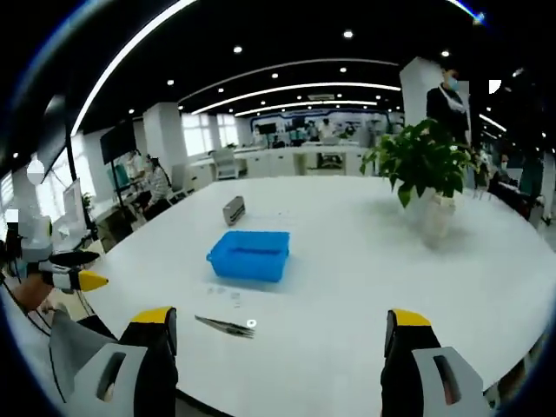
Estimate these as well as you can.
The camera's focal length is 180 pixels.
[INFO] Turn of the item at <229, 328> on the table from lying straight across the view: 13°
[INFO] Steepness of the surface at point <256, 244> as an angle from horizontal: 59°
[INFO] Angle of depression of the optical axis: 26°
